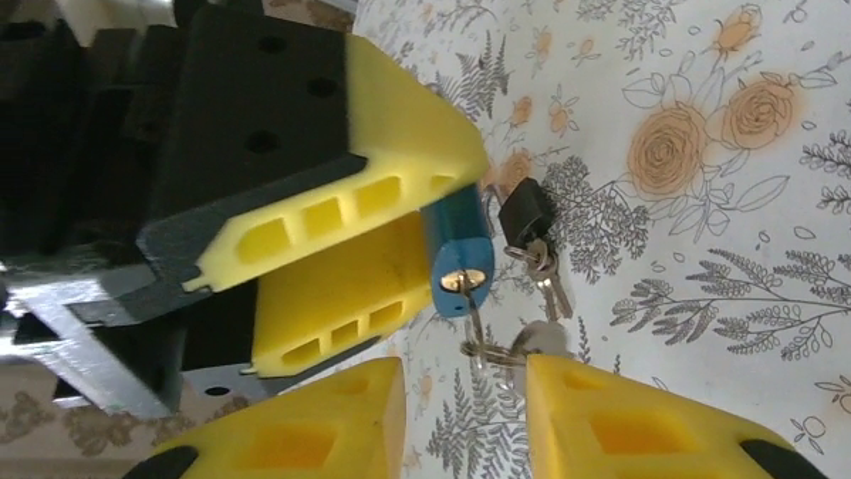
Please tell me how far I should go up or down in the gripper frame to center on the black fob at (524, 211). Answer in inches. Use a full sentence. The TCP, moving up or down in the gripper frame to center on the black fob at (524, 211), needs to go 2.7 inches down.
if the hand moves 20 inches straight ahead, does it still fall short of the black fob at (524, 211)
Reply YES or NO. NO
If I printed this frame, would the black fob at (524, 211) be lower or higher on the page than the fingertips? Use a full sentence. The black fob at (524, 211) is higher in the frame.
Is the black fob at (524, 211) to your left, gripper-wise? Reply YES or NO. NO
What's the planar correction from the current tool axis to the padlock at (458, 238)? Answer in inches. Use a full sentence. The planar move that aligns the end effector with the padlock at (458, 238) is 0.0 inches left and 0.4 inches up.
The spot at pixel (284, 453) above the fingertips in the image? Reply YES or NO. NO.
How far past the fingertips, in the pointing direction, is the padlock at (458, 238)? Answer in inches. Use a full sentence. To be level with the padlock at (458, 238), the gripper must still advance 1.2 inches.
